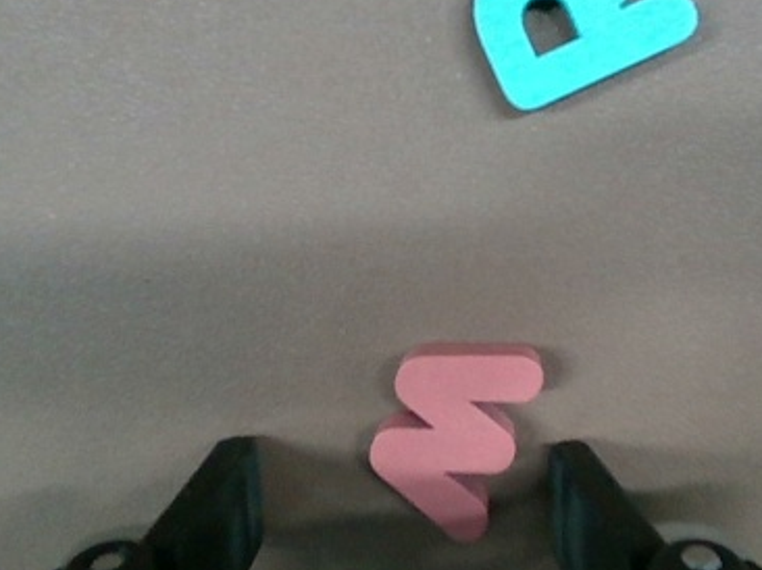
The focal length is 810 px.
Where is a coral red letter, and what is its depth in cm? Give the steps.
Position in the image: (456, 435)
Edges: (419, 511), (482, 345)
Span in pixels = √((482 - 419)² + (511 - 345)²) = 178 px
Actual span ≈ 3.3 cm
Distance = focal length · actual span / span in pixels = 810 · 3.3 / 178 = 15.0 cm
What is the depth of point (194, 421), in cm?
15.3
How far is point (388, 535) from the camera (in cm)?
15.4
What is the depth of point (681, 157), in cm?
14.2
